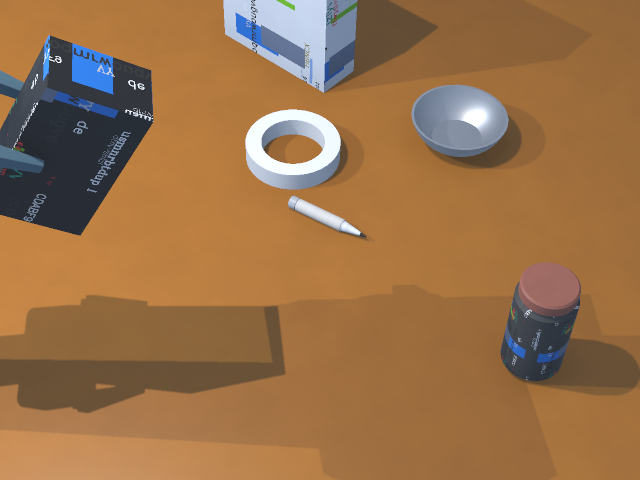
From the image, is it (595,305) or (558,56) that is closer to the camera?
(595,305)

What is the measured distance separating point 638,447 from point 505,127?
0.426 m

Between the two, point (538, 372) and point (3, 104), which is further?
point (3, 104)

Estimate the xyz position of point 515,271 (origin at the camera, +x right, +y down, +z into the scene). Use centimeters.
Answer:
(21.6, 3.5, 123.3)

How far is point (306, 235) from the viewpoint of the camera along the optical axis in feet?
4.143

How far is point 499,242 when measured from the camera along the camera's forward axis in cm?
126.1

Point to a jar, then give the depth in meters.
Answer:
[540, 321], 1.059 meters

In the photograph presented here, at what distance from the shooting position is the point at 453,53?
148.4 centimetres

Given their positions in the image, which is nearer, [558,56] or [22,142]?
[22,142]

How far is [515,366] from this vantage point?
112.4 cm

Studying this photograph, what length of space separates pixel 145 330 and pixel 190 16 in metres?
0.536

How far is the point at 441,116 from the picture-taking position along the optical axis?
1388mm

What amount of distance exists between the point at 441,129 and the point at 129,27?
453 millimetres

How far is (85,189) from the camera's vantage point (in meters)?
0.974

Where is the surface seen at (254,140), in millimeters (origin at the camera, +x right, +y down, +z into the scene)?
(-78, -119, 1330)

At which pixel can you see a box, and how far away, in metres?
[73,134], 0.922 metres

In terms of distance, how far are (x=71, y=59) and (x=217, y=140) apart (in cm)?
45.7

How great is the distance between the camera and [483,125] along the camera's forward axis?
1377 millimetres

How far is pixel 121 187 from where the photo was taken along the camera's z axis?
51.46 inches
